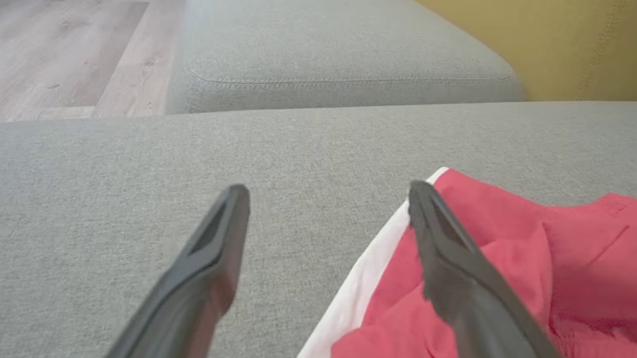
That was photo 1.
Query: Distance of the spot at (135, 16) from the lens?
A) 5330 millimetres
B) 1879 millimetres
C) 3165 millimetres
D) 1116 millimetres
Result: B
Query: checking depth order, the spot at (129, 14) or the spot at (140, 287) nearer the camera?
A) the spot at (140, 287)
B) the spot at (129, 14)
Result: A
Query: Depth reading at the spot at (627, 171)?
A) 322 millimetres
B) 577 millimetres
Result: A
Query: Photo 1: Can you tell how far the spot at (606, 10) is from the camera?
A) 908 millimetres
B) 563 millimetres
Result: B
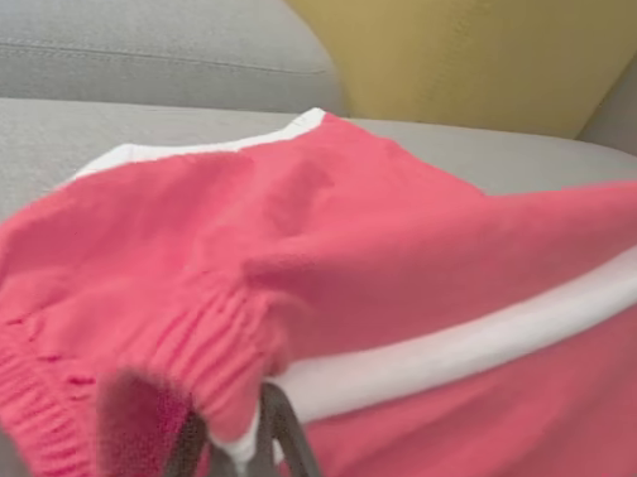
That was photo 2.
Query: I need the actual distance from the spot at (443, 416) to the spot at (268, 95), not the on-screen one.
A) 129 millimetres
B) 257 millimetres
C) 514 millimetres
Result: C
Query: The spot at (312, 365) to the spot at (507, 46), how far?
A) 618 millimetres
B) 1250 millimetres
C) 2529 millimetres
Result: A
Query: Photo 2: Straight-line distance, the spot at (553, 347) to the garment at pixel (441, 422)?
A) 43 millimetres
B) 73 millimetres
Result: A
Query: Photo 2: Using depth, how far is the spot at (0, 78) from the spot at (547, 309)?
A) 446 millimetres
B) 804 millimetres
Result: A
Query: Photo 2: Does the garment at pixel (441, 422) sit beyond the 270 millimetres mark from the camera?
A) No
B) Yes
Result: A
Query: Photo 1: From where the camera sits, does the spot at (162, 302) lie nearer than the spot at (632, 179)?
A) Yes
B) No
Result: A
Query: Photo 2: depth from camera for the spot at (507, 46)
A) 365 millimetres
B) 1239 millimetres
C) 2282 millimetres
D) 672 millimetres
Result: D
